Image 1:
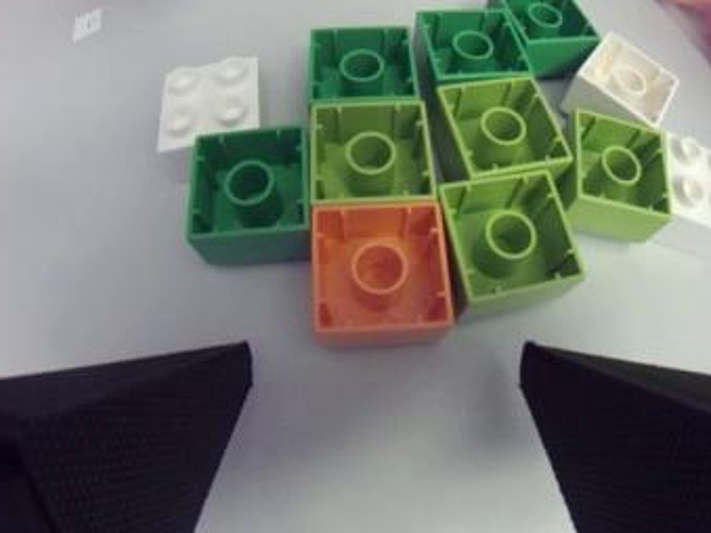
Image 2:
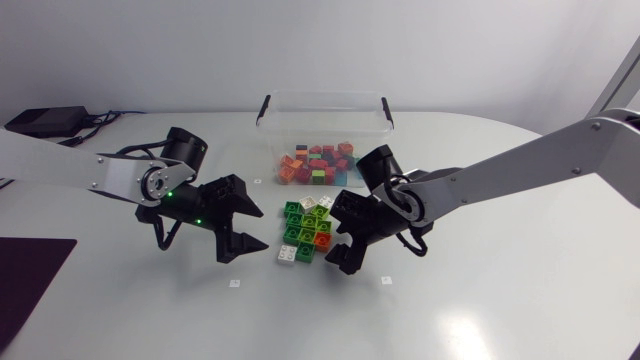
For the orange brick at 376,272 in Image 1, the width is 1.2 inches.
